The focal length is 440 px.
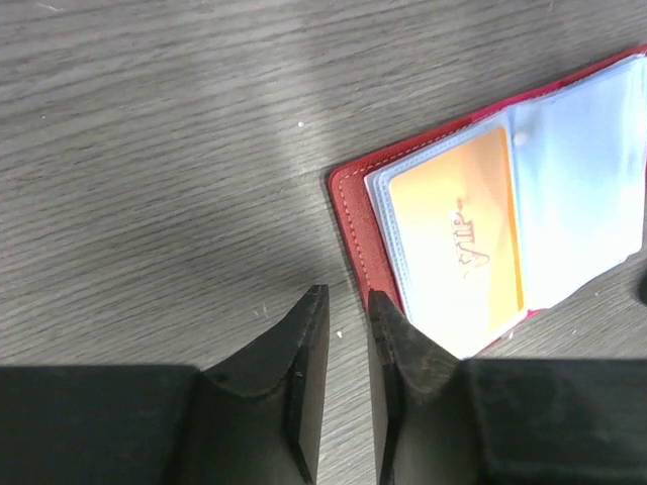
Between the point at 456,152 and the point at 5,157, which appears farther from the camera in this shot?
the point at 456,152

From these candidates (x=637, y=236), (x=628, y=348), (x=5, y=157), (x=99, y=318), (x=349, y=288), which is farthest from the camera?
(x=628, y=348)

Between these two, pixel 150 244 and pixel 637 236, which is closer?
pixel 150 244

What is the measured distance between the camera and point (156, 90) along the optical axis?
117mm

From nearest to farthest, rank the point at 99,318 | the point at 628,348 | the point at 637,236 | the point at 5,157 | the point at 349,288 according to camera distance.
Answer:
the point at 5,157 → the point at 99,318 → the point at 349,288 → the point at 637,236 → the point at 628,348

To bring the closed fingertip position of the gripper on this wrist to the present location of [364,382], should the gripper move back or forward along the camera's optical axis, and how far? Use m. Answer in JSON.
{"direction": "forward", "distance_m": 0.030}

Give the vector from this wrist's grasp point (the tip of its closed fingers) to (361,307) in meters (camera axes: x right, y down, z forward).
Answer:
(0.007, 0.006, 0.017)

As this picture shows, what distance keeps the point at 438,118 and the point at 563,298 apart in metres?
0.111

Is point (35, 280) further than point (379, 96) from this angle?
No

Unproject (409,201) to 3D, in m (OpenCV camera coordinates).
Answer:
(0.029, -0.014, 0.146)

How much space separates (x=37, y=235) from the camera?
0.118 m

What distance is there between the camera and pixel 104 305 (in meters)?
0.130

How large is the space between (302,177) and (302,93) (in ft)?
0.084

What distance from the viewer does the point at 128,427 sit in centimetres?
3.2

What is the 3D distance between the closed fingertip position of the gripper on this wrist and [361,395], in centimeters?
5.5

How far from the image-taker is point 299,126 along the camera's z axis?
0.135m

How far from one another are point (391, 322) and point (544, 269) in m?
0.112

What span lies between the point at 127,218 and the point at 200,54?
0.161ft

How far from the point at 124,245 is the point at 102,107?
0.122 ft

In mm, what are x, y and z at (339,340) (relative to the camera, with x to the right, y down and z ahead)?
(6, 37, 167)

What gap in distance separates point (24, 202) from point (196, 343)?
0.062m

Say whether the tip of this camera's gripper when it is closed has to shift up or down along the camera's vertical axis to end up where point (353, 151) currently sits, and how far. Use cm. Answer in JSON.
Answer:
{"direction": "up", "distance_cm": 4.9}

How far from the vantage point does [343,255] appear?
0.510ft

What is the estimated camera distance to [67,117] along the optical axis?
0.367 ft

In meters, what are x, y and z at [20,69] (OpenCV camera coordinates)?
(-0.070, -0.040, 0.106)

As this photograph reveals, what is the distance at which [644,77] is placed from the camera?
173mm

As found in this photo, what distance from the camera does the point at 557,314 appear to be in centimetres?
21.7
